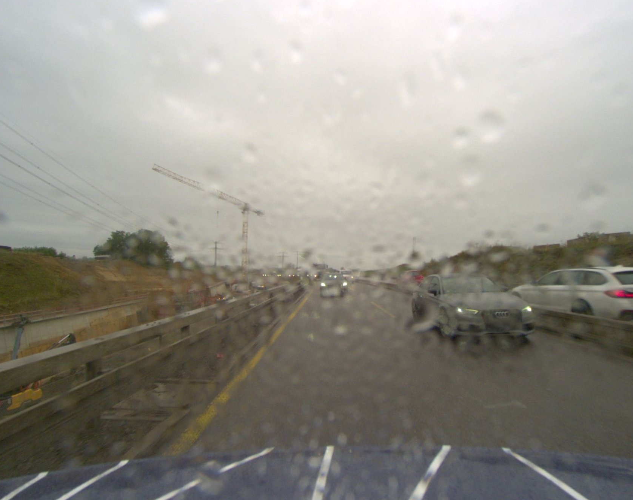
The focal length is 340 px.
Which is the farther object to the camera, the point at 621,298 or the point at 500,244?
the point at 500,244

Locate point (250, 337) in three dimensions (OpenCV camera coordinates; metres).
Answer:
(-1.59, 2.16, 8.38)

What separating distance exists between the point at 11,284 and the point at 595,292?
67237 mm

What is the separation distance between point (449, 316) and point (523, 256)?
33390mm

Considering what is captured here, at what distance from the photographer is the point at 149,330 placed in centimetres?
6031

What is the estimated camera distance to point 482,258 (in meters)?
42.7

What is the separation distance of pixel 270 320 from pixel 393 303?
733 centimetres

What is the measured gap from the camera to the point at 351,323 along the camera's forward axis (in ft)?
35.3

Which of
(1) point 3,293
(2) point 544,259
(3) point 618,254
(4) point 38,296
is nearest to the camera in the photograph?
(3) point 618,254

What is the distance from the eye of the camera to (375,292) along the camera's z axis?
24.4 m

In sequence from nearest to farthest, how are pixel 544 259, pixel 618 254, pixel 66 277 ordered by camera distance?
pixel 618 254
pixel 544 259
pixel 66 277

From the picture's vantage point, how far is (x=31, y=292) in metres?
52.7

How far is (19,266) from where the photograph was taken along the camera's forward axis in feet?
188

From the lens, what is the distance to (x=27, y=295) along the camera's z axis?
169 ft

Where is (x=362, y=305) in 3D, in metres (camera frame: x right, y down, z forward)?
(2.21, 2.63, 15.88)

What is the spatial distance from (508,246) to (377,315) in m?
42.7

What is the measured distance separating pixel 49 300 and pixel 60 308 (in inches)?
78.3

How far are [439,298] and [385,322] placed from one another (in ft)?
9.08

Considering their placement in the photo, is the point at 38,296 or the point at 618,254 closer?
the point at 618,254

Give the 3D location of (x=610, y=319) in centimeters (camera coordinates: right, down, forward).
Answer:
(654, 153, 722)

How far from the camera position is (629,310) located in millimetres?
6729

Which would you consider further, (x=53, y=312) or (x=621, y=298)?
(x=53, y=312)

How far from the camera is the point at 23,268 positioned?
57769 millimetres
